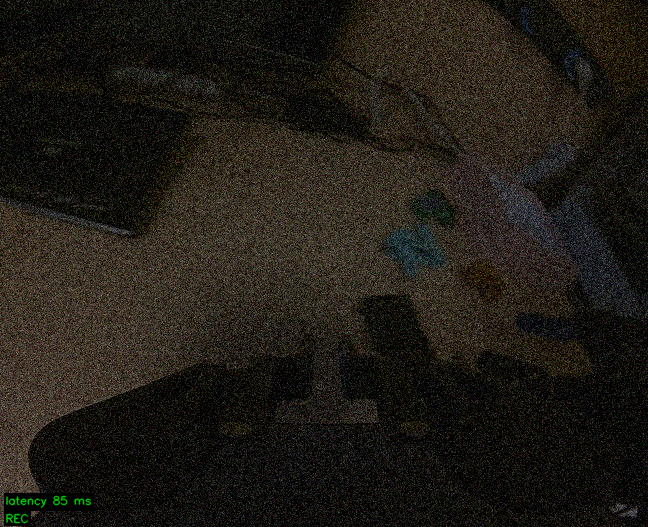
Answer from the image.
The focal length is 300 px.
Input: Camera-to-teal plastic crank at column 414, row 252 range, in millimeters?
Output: About 292 millimeters.
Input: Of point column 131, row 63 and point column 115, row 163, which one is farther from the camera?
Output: It would be point column 131, row 63.
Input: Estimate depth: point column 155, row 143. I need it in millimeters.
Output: About 206 millimeters from the camera.
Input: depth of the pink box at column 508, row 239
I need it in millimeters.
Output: The depth is 325 millimeters.
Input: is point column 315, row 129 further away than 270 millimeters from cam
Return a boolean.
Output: true
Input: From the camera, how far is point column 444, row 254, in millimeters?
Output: Depth: 318 millimeters.
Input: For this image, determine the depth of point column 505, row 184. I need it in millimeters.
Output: Roughly 464 millimeters from the viewpoint.
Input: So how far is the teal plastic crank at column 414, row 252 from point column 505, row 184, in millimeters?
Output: roughly 314 millimeters
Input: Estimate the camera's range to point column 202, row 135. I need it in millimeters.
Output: 286 millimeters, roughly.
